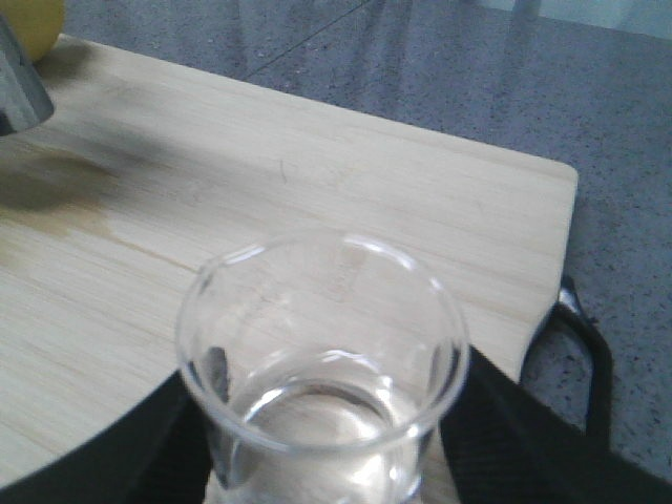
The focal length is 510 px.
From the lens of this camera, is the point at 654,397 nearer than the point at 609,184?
Yes

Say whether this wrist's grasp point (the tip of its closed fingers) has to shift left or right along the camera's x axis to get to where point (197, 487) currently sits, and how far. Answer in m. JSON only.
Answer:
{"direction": "left", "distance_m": 0.025}

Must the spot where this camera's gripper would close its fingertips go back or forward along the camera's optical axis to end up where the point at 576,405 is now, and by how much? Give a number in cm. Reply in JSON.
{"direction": "forward", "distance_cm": 4.8}

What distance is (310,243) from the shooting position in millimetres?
102

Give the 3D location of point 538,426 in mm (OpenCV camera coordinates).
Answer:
(31, 29, 80)

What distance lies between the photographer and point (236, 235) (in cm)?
19.5

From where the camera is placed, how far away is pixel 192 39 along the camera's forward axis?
40.3 cm

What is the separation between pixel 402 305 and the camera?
111 millimetres

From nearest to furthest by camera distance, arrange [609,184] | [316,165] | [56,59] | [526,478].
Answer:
[526,478]
[316,165]
[609,184]
[56,59]

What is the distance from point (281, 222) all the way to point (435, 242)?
0.060 meters

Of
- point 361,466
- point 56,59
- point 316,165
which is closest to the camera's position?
point 361,466

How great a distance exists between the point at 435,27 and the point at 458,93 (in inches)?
5.72

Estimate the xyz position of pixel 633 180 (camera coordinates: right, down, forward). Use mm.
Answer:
(159, -33, 281)

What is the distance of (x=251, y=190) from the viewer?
0.719 ft

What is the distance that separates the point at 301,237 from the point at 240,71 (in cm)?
29.2

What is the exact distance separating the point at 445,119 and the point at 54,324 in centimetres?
25.0

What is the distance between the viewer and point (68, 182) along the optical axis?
0.709ft

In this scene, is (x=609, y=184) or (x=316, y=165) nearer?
(x=316, y=165)

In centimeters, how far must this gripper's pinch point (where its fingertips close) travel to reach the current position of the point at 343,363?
0.8

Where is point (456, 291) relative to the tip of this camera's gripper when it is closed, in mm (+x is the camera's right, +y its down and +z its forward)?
(39, -14, 60)

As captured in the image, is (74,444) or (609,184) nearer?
(74,444)

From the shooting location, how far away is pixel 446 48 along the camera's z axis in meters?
0.426

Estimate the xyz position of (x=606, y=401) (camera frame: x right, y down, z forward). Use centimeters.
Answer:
(8.0, 4.8, 15.6)

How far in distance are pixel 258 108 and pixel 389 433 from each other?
0.227 metres

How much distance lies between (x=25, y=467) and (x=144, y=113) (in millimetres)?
191

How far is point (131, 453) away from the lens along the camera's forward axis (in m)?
0.073

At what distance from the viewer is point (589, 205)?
0.846 ft
